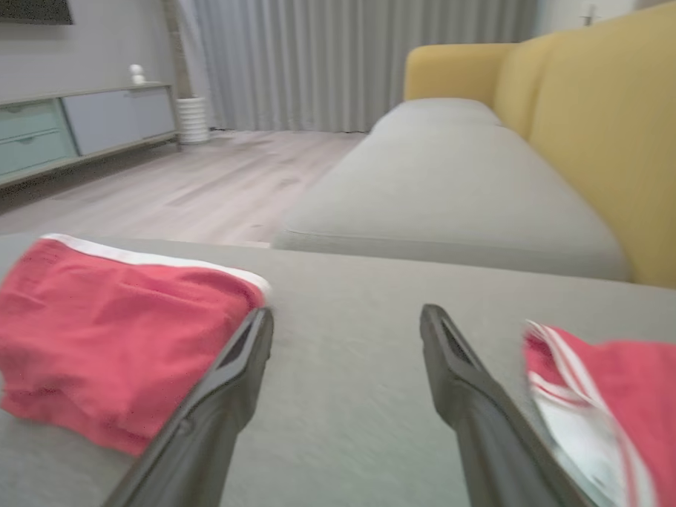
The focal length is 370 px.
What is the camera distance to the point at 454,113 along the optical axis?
1.716m

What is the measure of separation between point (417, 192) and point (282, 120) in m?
3.450

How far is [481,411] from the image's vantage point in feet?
0.232

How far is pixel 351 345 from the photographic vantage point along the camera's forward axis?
0.855ft

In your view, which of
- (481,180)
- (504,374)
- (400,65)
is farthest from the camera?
(400,65)

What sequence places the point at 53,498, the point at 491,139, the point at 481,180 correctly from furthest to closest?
the point at 491,139 > the point at 481,180 > the point at 53,498

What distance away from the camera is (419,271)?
0.377m

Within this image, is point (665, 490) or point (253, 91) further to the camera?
point (253, 91)

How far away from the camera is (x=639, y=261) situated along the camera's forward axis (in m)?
0.523

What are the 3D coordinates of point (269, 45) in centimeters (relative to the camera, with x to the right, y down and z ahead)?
(-62.9, -191.1, 354.9)

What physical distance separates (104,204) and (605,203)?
205.3 cm

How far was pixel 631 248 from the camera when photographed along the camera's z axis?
0.547 meters

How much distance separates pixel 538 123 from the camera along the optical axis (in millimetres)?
1278

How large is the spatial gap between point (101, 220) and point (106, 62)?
5.453 ft

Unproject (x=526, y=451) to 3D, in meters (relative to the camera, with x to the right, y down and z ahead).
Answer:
(0.033, 0.035, 0.061)

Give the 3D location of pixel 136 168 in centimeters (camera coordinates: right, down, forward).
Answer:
(-136.2, -57.0, 253.8)

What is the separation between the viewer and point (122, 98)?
2412 mm

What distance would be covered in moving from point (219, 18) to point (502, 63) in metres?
2.635

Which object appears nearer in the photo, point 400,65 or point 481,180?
point 481,180

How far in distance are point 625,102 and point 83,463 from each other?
898mm

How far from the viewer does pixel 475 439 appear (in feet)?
0.221

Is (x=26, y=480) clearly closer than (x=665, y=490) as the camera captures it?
No

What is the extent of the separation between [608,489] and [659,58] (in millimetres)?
699
